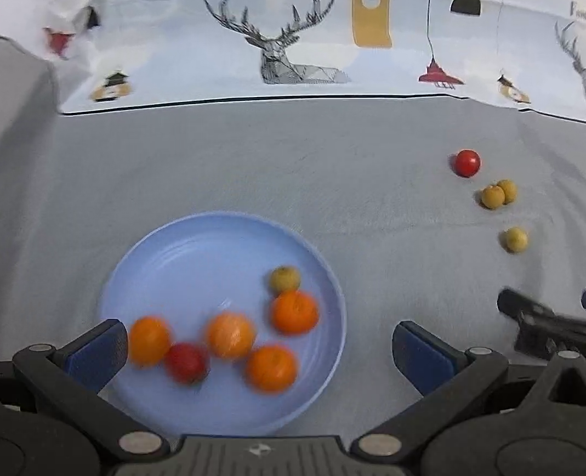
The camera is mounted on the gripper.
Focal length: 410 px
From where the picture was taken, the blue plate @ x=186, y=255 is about 14 in away.
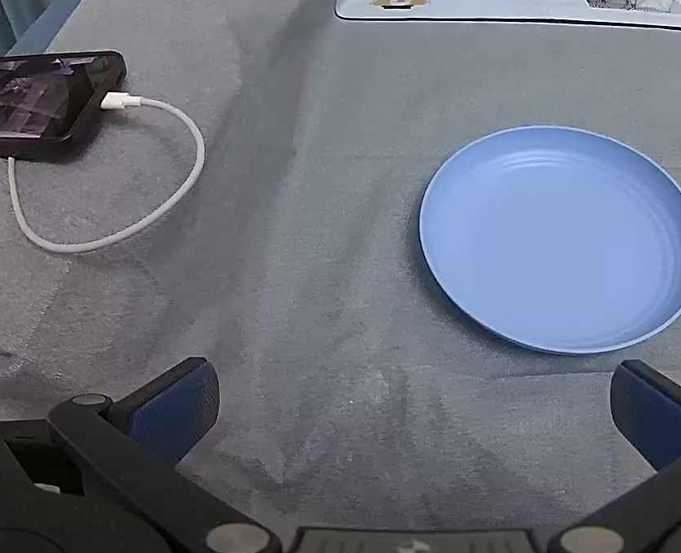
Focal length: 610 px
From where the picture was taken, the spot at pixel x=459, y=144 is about 18 in away.
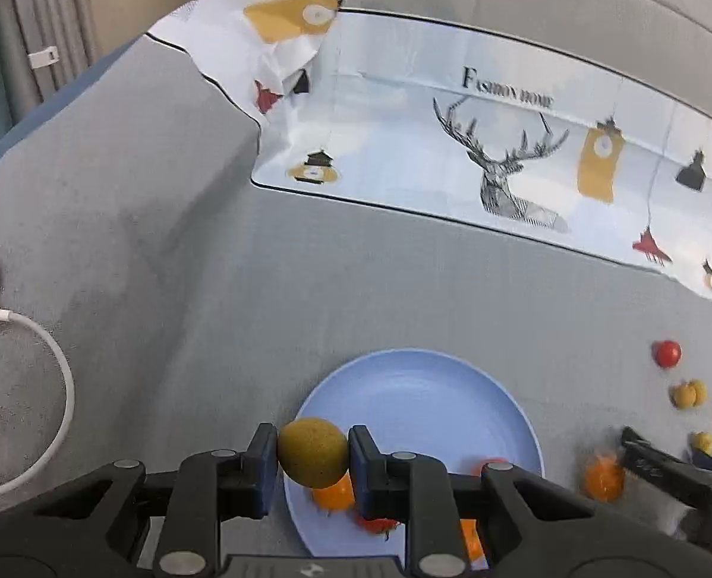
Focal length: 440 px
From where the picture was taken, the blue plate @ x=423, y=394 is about 13 in away.
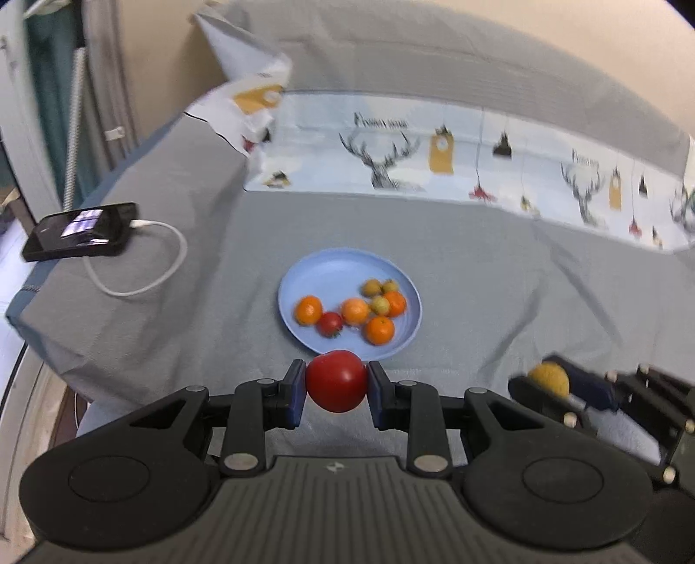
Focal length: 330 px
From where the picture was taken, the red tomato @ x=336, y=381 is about 5 in away.
